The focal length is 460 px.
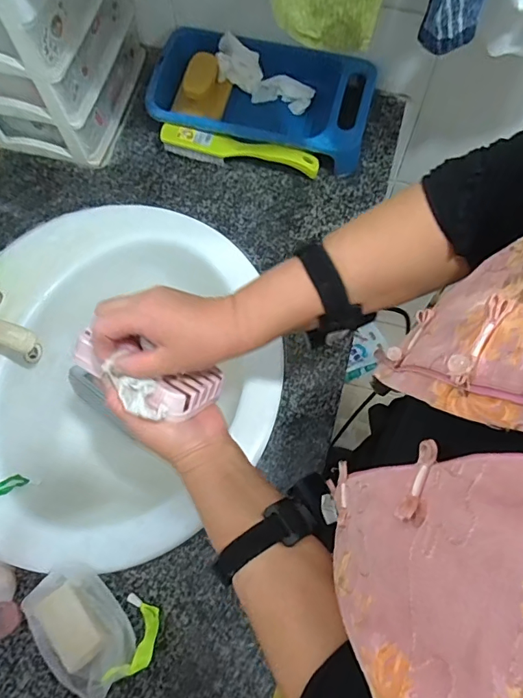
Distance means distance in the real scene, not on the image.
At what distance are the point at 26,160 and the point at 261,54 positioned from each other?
0.396 metres

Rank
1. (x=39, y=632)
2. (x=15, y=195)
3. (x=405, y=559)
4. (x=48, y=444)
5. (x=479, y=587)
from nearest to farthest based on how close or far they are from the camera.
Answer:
(x=479, y=587) → (x=405, y=559) → (x=39, y=632) → (x=48, y=444) → (x=15, y=195)

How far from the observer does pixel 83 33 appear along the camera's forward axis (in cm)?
64.5

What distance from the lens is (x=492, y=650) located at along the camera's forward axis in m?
0.149

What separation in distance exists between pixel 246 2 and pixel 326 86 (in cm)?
15.6

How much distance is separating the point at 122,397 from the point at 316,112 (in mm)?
597

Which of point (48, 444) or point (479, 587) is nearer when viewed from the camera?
point (479, 587)

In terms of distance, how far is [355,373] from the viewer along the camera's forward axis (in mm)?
1369

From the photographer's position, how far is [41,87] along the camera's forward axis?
627mm

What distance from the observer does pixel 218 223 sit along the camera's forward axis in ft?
2.274

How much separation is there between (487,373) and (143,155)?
680 millimetres

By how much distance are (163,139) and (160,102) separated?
0.051 metres

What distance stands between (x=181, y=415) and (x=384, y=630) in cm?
24.0

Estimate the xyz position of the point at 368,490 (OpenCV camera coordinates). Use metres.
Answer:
(0.064, 0.085, 0.262)

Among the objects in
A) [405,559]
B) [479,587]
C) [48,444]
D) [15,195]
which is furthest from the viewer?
[15,195]

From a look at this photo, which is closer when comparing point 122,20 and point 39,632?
point 39,632

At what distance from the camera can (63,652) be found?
462 millimetres

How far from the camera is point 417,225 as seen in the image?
330mm

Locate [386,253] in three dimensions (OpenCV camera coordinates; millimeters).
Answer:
(92, -67, 342)

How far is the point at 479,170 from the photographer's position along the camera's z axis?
12.71 inches

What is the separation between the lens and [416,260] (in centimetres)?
34.3

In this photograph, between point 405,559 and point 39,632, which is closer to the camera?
point 405,559

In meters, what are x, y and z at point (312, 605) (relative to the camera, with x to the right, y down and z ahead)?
(0.036, 0.183, 0.308)
